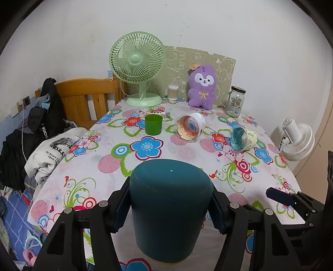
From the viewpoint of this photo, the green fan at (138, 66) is 39.2 centimetres away.
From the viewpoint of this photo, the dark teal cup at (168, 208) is 7.1 centimetres away.
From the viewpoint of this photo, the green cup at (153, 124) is 34.9 centimetres away.
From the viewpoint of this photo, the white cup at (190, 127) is 40.8 centimetres away.
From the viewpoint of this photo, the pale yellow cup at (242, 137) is 33.2 centimetres away.
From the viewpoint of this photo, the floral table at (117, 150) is 30.7 centimetres away.
